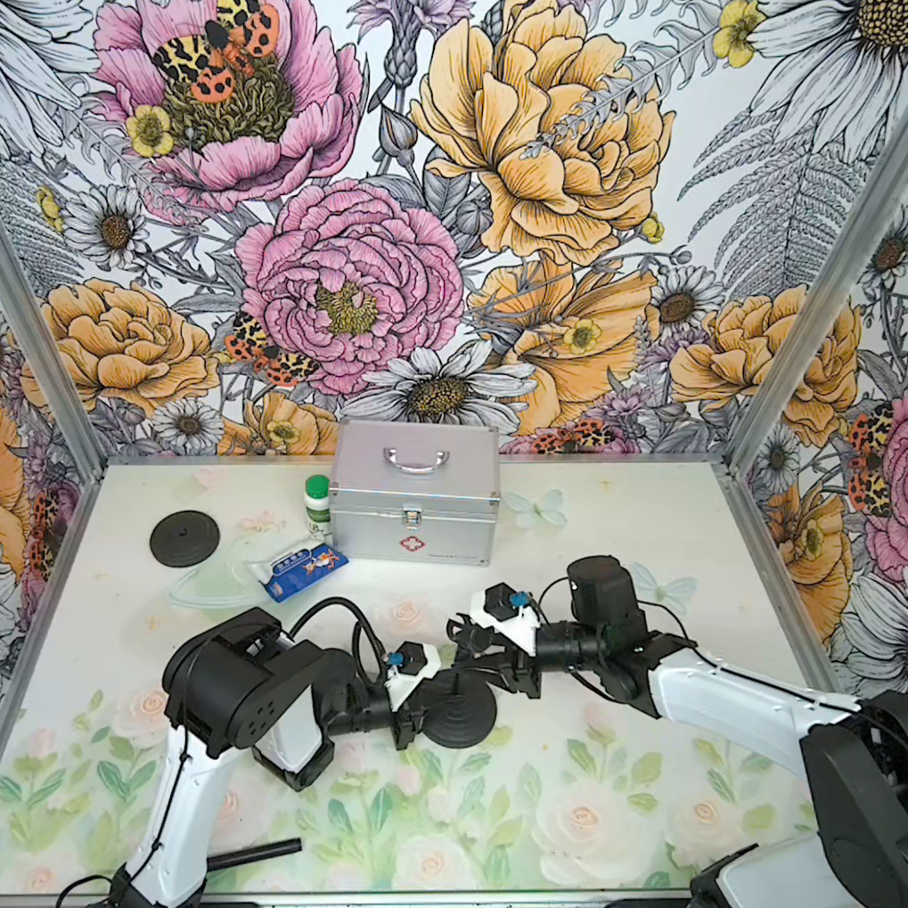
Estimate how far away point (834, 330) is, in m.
1.015
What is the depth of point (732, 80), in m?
0.803
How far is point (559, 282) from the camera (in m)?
1.007
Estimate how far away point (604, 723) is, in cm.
92.0
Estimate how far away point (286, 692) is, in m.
0.600
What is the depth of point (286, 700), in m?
0.606
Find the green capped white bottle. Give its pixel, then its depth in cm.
(317, 495), 105.3 cm
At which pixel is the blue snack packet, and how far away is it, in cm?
(305, 566), 105.3 cm
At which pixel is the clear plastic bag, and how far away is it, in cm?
(227, 582), 107.3 cm
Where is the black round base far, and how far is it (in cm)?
(179, 539), 110.4 cm
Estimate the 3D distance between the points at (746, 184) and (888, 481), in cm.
44.1
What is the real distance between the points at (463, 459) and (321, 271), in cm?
34.7
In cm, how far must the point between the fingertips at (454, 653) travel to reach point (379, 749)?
18.1
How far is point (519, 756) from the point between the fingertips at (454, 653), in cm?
18.2
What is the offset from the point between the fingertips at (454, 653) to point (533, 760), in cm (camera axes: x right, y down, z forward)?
10.7, 15.0, 5.2
